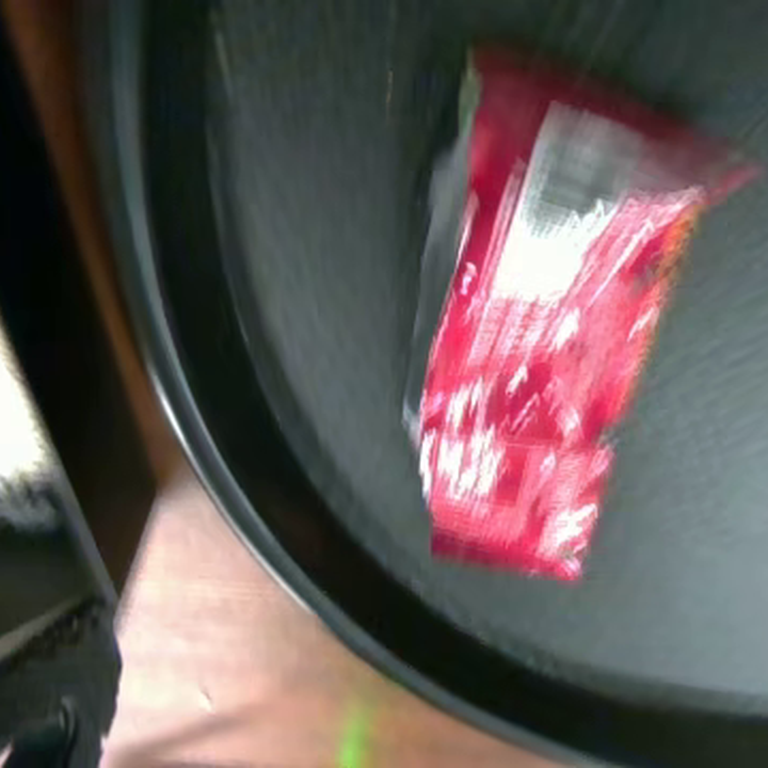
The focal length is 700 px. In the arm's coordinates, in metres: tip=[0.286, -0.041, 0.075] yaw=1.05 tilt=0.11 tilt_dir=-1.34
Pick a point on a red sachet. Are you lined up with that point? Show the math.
Red sachet: pixel (551, 321)
Going straight down, the gripper lands at: (478, 381)
Error right in the image ≈ 0.015 m
Error up in the image ≈ 0.016 m
Image right, in the arm's axes = (cos(yaw), sin(yaw)) = (cos(1.05), sin(1.05)) = (0.498, 0.867)
Image up, in the arm's axes = (-sin(yaw), cos(yaw)) = (-0.867, 0.498)
Move = error right · image right + error up · image up = 0.015 · (0.498, 0.867) + 0.016 · (-0.867, 0.498) = (-0.006, 0.021) m
Goal = tip + move = (0.286, -0.041) + (-0.006, 0.021) = (0.280, -0.020) m
Distance to move = √((-0.006)² + 0.021²) = 0.022 m
Lined up (within 0.02 m)? 0.022 ≥ 0.02, so no
